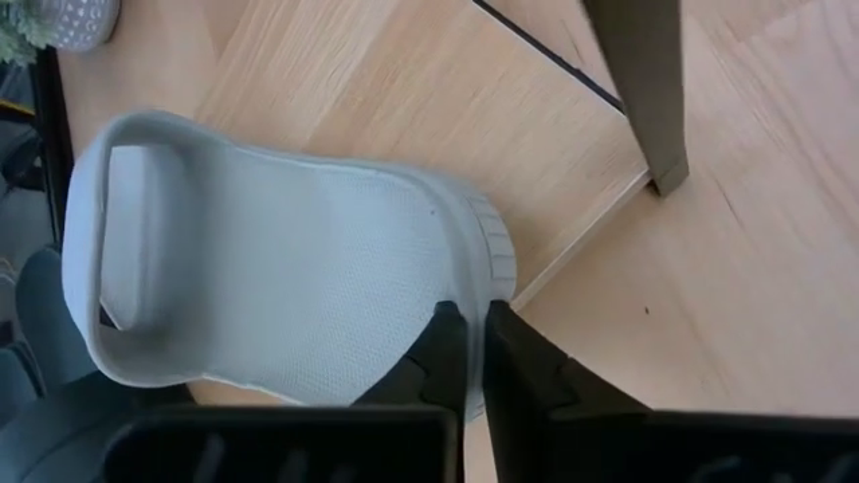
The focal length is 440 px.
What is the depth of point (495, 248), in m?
0.122
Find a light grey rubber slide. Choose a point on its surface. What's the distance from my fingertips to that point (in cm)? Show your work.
Where the fingertips would meet: at (473, 321), depth: about 11.0 cm
Light grey rubber slide: at (266, 262), depth: about 16.5 cm
Ahead = object depth - fingertip depth = 16.5 - 11.0 = 5.5 cm
Right of the fingertips: about -7.3 cm
Down from the fingertips: about -1.3 cm
Distance = sqrt(ahead^2 + right^2 + down^2) = sqrt(5.5^2 + (-7.3)^2 + (-1.3)^2) = 9.2 cm
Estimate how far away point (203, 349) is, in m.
0.169
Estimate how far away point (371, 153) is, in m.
0.177
